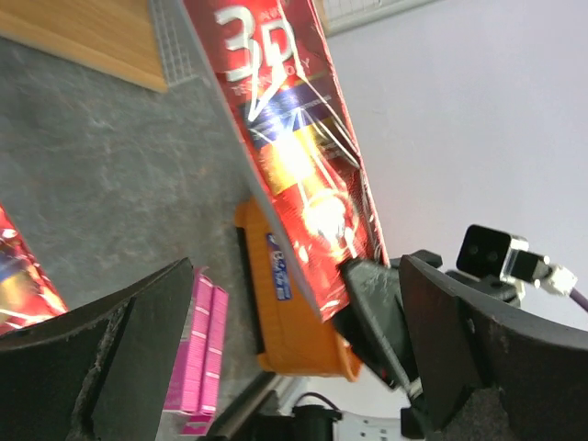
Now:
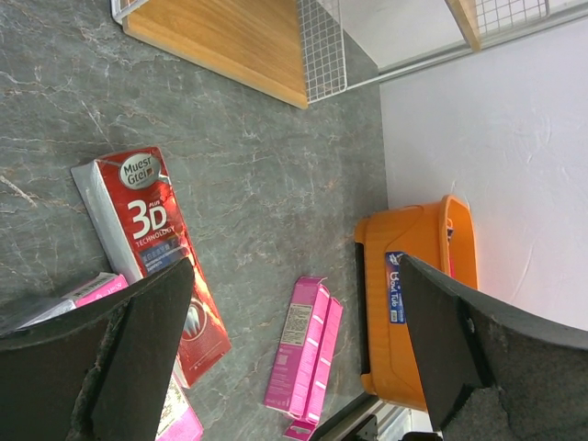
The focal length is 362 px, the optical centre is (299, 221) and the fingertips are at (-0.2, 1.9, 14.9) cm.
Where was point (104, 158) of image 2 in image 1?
out of view
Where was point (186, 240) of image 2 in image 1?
[23, 250]
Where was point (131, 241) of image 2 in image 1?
out of view
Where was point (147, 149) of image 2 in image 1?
out of view
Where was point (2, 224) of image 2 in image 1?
out of view
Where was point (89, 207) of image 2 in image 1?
out of view
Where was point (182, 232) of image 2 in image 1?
[16, 243]
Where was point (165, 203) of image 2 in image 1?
out of view
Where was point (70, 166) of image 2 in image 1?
out of view
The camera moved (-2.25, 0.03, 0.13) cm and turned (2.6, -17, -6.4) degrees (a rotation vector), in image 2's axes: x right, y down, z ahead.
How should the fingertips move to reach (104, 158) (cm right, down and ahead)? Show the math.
Match in image 1: out of view, so can't triangulate
Estimated depth ≈ 25.6 cm
Right of the camera ≈ -14.0 cm
Down from the camera ≈ -4.5 cm
Offset = (right, down, depth) - fingertips = (-14.0, -4.5, 25.6) - (-0.2, 1.9, 14.9) = (-13.8, -6.4, 10.7) cm
Between the fingers? no
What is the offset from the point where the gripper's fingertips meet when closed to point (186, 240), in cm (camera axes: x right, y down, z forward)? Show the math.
Match in image 1: (23, 250)
Lens distortion: small, but there's too little parallax to triangulate reliably
Estimated depth ≈ 31.2 cm
Right of the camera = (x - centre x) * depth / focal length = (186 - 299) * 31.2 / 362 = -9.7 cm
Down from the camera = (y - centre y) * depth / focal length = (240 - 221) * 31.2 / 362 = 1.6 cm
Offset = (right, down, depth) - fingertips = (-9.7, 1.6, 31.2) - (-0.2, 1.9, 14.9) = (-9.5, -0.3, 16.3) cm
Between the fingers? no
